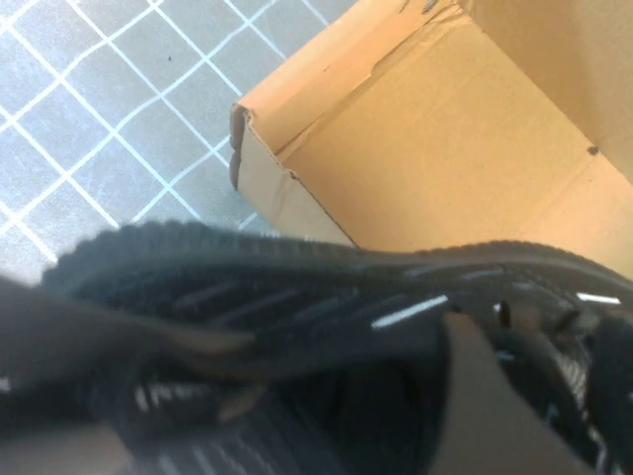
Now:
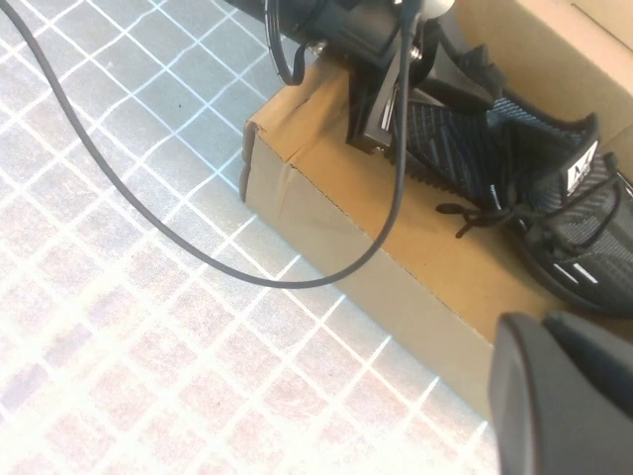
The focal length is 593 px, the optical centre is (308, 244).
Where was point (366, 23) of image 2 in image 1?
out of view
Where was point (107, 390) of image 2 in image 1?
hidden
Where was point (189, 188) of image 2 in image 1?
[175, 171]
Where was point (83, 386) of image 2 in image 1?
hidden
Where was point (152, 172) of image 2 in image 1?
[129, 147]
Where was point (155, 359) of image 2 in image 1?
hidden
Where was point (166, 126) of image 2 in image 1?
[150, 85]
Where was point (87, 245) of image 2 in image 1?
[41, 241]
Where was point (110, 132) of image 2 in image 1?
[76, 89]
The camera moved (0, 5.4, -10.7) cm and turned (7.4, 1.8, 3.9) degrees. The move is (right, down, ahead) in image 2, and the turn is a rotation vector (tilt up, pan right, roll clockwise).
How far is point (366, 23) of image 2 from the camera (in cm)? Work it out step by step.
Same point in image 1: out of view, so can't triangulate
Estimated depth ~ 33.1 cm
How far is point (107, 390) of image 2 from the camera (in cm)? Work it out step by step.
Same point in image 1: hidden, so can't triangulate
Estimated depth ~ 42.9 cm
